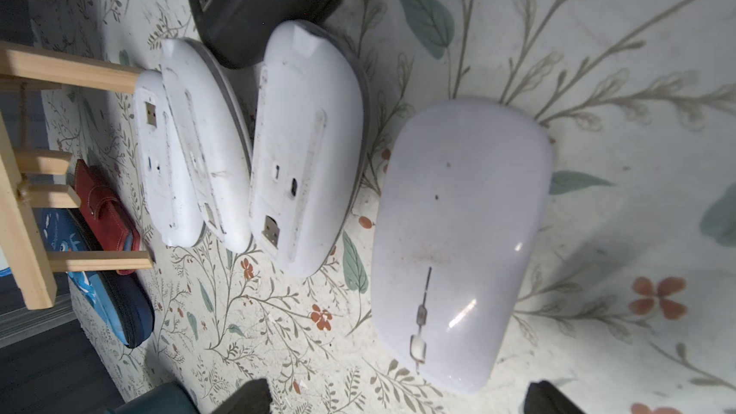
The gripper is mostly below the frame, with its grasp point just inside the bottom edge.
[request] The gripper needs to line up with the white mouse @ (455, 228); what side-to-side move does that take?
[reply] 1.8 centimeters to the right
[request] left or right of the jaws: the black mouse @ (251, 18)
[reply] Left
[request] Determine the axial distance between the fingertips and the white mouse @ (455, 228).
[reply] 2.4 centimeters
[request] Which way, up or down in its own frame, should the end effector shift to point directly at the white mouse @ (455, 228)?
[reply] Up
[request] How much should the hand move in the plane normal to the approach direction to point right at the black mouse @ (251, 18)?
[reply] 6.1 centimeters to the left; 10.7 centimeters up
